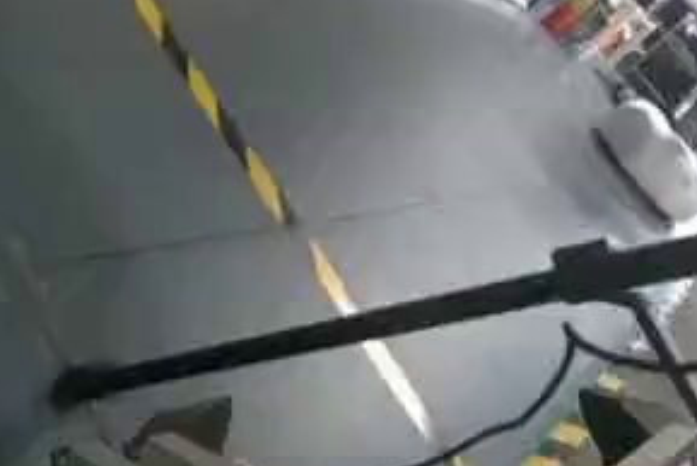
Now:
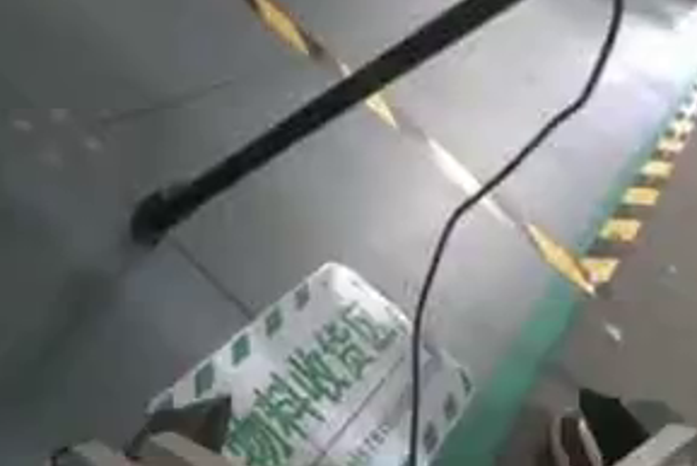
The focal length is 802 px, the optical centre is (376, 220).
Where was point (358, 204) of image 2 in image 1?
[288, 396]
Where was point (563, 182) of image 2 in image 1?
[496, 404]
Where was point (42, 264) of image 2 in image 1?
out of view
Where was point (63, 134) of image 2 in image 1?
[16, 270]
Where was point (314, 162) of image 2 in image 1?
hidden
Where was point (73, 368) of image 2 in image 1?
out of view
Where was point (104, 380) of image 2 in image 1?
out of view
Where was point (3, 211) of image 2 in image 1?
out of view
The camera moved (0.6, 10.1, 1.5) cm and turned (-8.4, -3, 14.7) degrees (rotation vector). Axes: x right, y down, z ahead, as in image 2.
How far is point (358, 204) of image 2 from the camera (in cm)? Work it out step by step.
Same point in image 1: (288, 396)
Lens distortion: small
With the camera's turn undone = (288, 396) rotated by (8.4, 3, -14.7) degrees = (363, 287)
Parallax in y = 287 − 204 = 83 px
Pixels from centre = 287 − 220 = 67 px
Depth = (focal length × move down − pixels from centre × move ahead) / parallax = (802 × 10.1 − 67 × 1.5) / 83 = (8100.2 − 100.5) / 83 = 7999.7 / 83 = 96.4 cm
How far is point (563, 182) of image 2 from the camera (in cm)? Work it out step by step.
Same point in image 1: (496, 404)
Lens distortion: small
With the camera's turn undone = (496, 404) rotated by (8.4, 3, -14.7) degrees = (564, 245)
Parallax in y = 245 − 182 = 63 px
Pixels from centre = 245 − 220 = 25 px
Depth = (focal length × move down − pixels from centre × move ahead) / parallax = (802 × 10.1 − 25 × 1.5) / 63 = (8100.2 − 37.5) / 63 = 8062.7 / 63 = 128.0 cm
